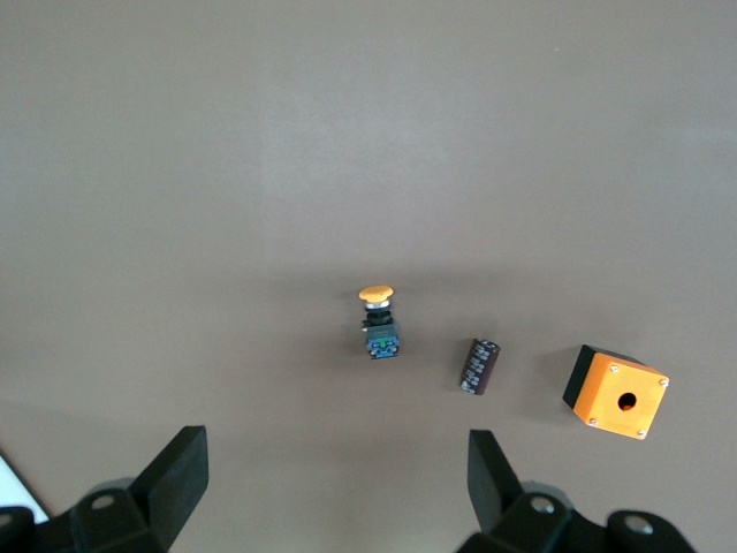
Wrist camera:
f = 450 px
> So how far is the orange-yellow-capped button seen at (377, 317) from point (707, 351)? (in cm) A rough figure will do.
41 centimeters.
> Is it the orange box seen at (616, 392) or point (483, 493) that's closer to the camera?
Point (483, 493).
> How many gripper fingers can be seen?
Two
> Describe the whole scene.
A plain grey surface fills most of the view, with a few small parts lying on it around the middle and to the right. Dark gripper fingers reach in from the bottom corners, and a bright patch shows at the lower left edge.
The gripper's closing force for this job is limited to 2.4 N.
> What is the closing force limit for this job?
The closing force is limited to 2.4 N.
> distance camera point (138, 413)
(in cm) A rough figure will do.
55 centimeters.
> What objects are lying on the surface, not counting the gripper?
A yellow-capped push button, a dark cylinder with light markings, and an orange and black box
> How far off is point (265, 244) from the orange box seen at (616, 392)? (in cm) A rough figure will do.
43 centimeters.
